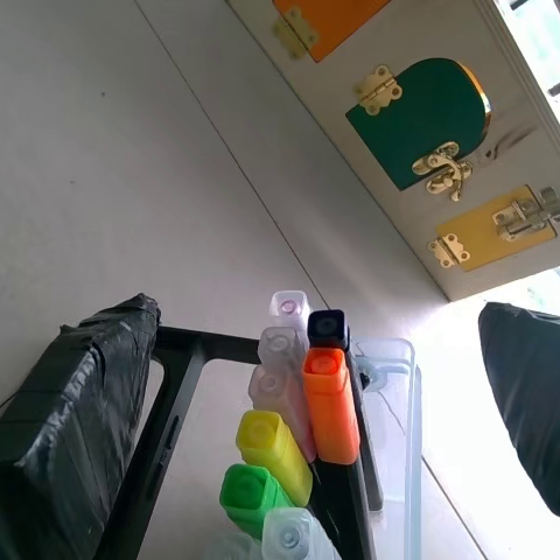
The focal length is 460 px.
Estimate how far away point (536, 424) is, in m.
0.078
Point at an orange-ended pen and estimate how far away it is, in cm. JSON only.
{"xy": [328, 393], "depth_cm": 10.2}
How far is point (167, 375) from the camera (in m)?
0.130
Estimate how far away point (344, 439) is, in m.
0.106
